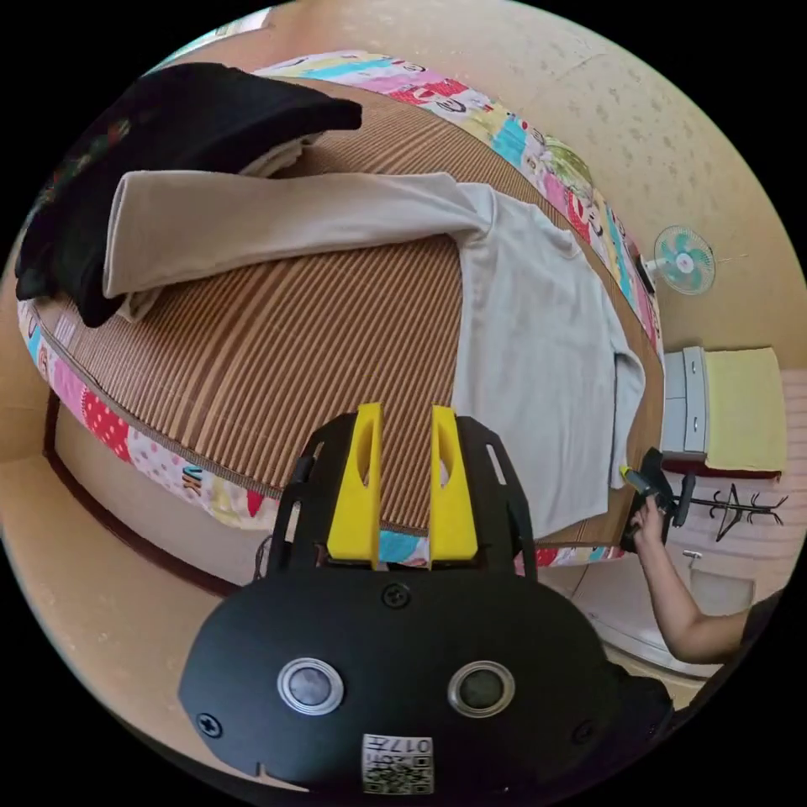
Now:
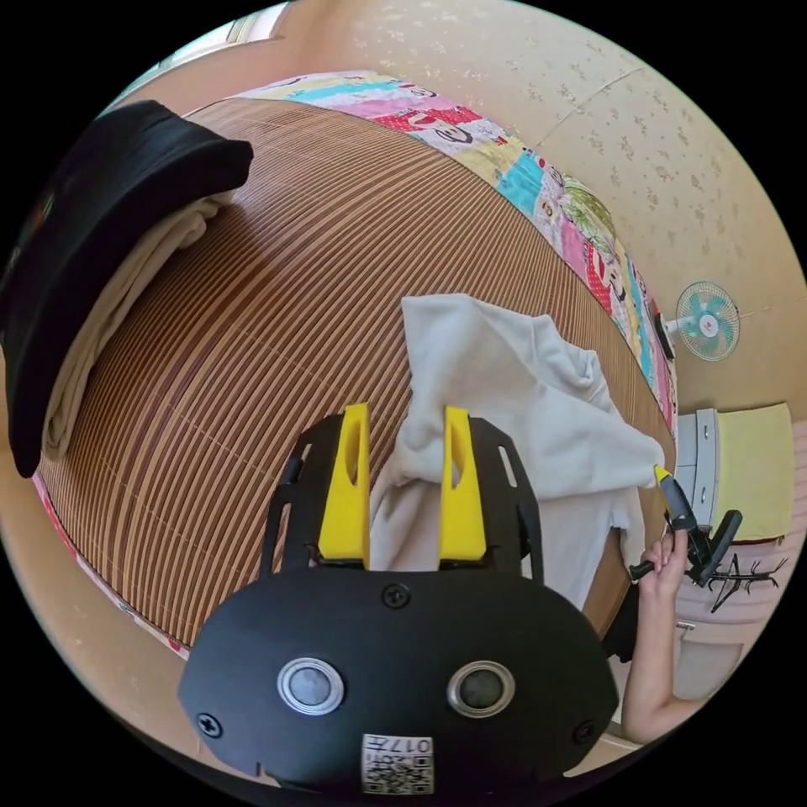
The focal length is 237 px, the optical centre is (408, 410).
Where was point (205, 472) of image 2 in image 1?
[338, 300]
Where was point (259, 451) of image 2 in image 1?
[381, 286]
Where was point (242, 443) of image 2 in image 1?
[368, 280]
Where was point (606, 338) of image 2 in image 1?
[588, 260]
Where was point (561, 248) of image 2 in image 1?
[545, 193]
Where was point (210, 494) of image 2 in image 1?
[342, 315]
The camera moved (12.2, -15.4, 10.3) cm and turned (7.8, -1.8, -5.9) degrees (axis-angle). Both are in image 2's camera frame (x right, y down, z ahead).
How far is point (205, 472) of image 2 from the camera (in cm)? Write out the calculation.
Same point in image 1: (338, 300)
Lens distortion: too large to triangulate
Depth ≈ 16.3 cm
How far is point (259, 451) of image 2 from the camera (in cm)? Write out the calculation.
Same point in image 1: (381, 286)
Lens distortion: too large to triangulate
Depth ≈ 18.5 cm
